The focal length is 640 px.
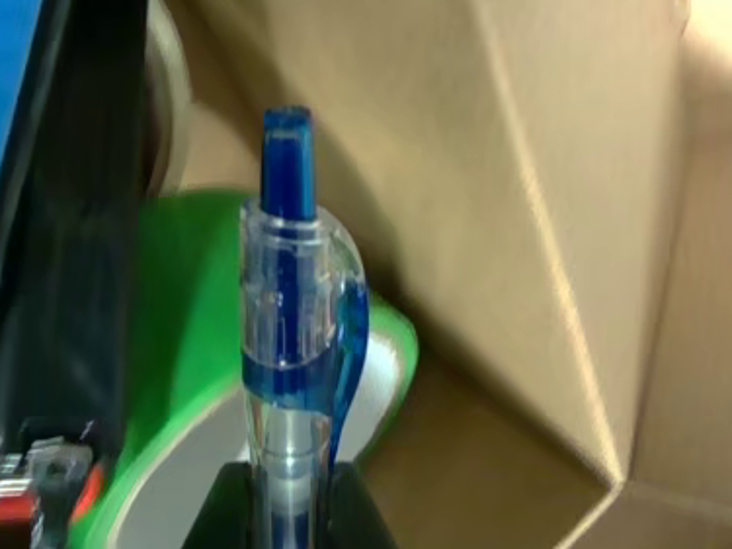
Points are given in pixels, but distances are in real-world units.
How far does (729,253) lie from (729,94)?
0.056 meters

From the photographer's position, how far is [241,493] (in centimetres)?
8.0

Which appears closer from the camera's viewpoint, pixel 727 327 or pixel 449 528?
pixel 449 528

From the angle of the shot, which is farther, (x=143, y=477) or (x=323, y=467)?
(x=143, y=477)

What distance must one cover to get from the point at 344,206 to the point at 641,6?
8.6 centimetres

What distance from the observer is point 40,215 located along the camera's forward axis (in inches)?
3.39

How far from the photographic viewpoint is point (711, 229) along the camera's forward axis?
7.91 inches

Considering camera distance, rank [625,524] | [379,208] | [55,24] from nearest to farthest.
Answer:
[55,24]
[379,208]
[625,524]

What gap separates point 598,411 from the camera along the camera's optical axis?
5.58 inches

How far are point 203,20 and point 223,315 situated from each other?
3.07 inches

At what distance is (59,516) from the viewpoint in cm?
9.0

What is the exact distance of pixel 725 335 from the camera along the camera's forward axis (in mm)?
178

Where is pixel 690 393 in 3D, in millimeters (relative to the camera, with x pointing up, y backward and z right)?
(-30, -170, 82)

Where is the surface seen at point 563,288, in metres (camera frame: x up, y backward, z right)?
(-0.002, -0.115, 0.034)

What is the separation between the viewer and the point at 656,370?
176 millimetres

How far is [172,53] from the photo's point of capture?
13.1 centimetres

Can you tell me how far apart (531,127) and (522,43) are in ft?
0.040

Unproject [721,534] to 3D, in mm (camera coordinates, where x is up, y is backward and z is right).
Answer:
(-225, -582, 305)

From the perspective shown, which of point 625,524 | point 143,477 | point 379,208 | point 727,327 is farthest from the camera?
point 625,524

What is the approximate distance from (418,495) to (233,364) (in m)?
0.076

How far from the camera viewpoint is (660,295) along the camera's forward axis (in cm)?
18.6

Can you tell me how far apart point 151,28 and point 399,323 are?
8.2 centimetres
